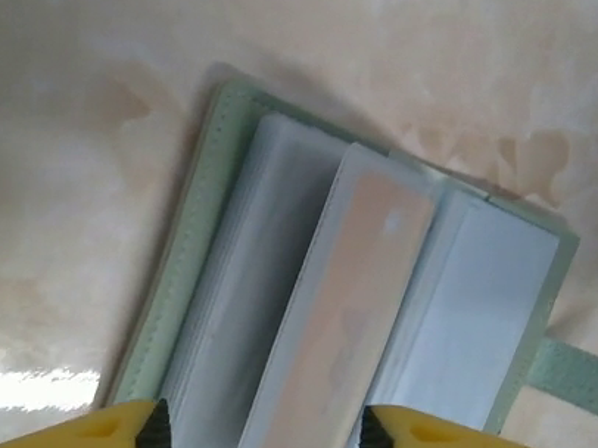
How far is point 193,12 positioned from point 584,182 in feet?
0.557

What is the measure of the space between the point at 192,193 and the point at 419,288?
81mm

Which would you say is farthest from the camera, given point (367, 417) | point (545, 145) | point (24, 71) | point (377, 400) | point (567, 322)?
point (567, 322)

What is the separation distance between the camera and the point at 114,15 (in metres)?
0.122

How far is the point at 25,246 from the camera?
124 millimetres

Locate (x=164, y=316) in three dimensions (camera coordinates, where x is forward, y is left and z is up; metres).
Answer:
(0.146, 0.034, -0.023)

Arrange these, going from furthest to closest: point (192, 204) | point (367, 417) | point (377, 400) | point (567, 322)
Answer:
point (567, 322)
point (377, 400)
point (192, 204)
point (367, 417)

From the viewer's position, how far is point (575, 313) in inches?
9.87

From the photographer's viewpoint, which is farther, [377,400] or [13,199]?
[377,400]

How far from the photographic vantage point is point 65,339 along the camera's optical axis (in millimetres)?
134

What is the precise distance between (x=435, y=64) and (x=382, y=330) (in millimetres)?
81

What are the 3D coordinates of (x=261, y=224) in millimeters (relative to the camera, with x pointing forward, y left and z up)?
(147, 10, 0)

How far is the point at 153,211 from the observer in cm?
13.8

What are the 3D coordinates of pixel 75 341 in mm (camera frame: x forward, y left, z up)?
(136, 54, -28)

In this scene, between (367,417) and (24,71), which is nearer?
(367,417)

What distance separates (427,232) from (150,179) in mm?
86

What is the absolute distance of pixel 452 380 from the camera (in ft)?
0.687

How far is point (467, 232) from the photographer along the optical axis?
190 mm

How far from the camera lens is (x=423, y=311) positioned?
0.188 m

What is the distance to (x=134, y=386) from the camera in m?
0.146

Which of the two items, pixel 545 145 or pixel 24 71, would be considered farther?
pixel 545 145

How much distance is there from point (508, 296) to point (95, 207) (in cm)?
15.3

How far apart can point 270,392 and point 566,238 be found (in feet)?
0.481
